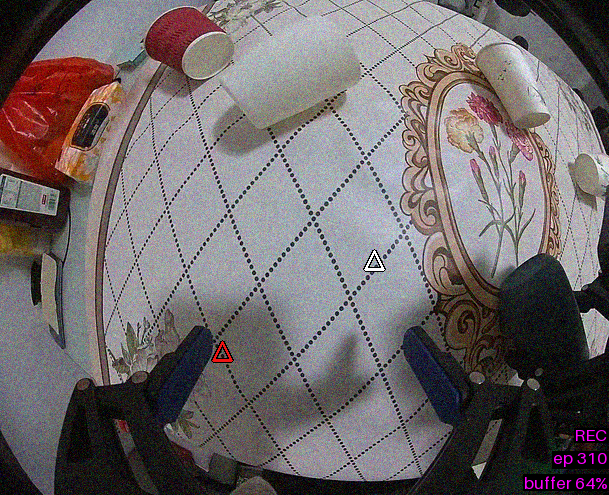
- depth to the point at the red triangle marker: 27.7 centimeters
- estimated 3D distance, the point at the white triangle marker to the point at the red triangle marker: 22.4 centimeters
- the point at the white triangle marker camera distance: 26.1 centimeters
